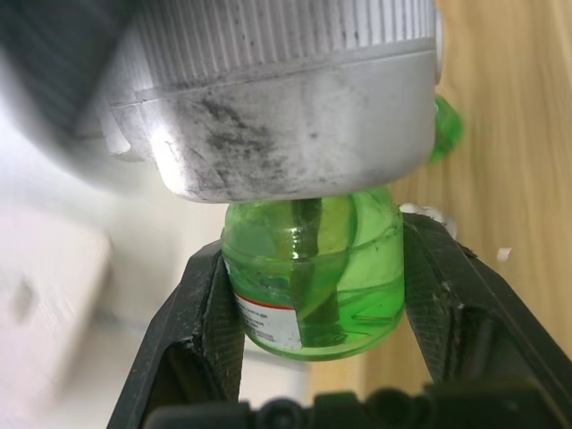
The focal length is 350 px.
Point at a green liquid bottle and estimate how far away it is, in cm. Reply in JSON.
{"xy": [313, 286], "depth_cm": 7.0}
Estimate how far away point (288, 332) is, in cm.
7.4
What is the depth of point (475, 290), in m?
0.06
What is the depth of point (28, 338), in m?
0.15
